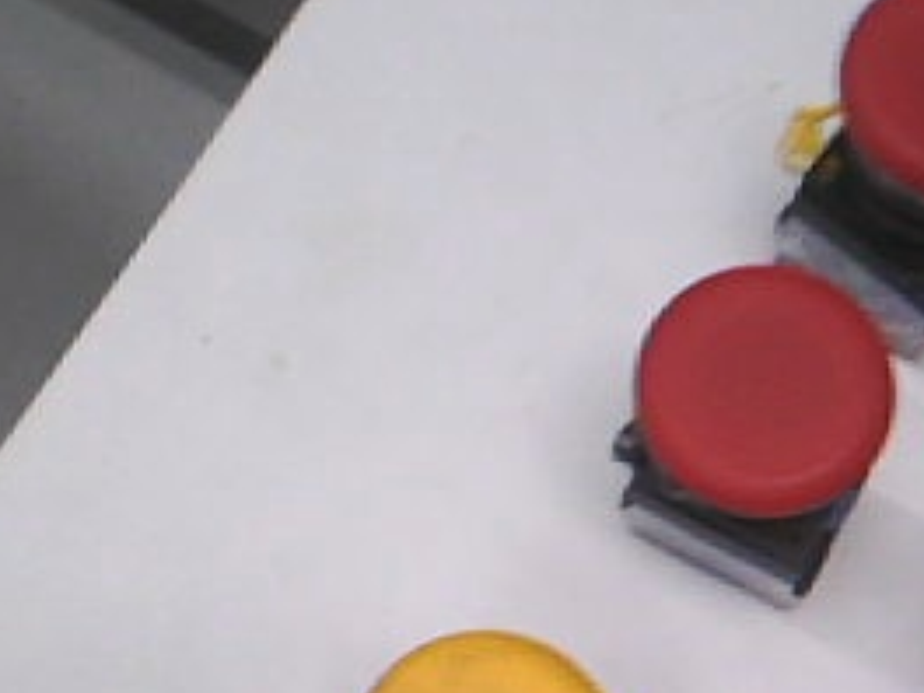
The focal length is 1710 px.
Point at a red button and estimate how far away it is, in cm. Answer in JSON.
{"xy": [768, 376], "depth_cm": 24.7}
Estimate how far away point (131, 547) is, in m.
0.32
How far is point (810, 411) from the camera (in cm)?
24.6
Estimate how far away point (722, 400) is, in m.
0.25
